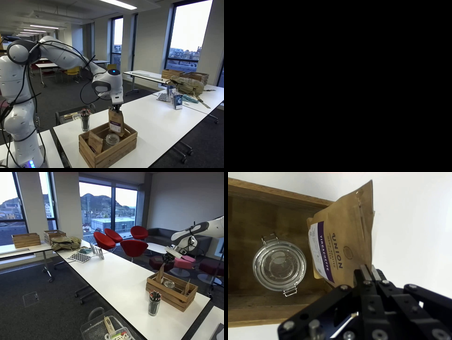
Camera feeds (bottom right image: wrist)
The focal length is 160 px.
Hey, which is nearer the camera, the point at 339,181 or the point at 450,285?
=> point at 339,181
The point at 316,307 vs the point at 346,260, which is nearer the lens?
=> point at 316,307
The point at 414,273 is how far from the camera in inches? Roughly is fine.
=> 23
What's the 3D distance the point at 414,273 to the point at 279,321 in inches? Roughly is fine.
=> 19
